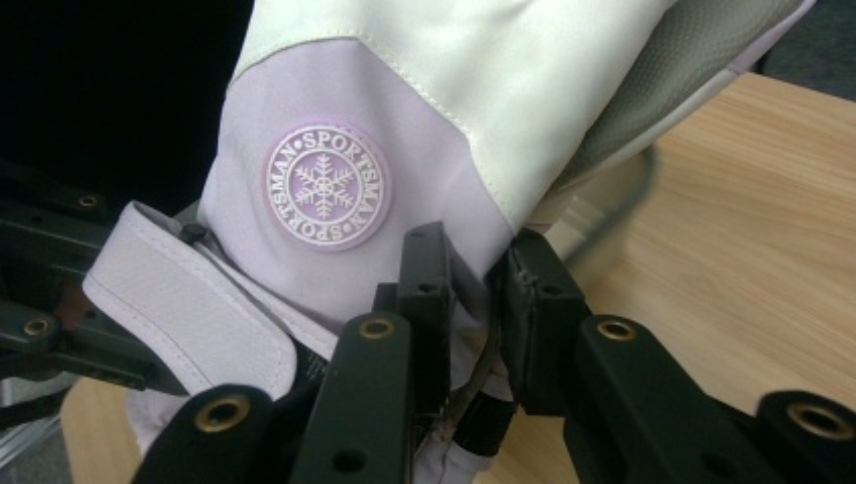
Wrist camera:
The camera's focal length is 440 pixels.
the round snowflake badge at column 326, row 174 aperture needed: 0.03 m
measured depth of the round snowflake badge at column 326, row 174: 0.09 m
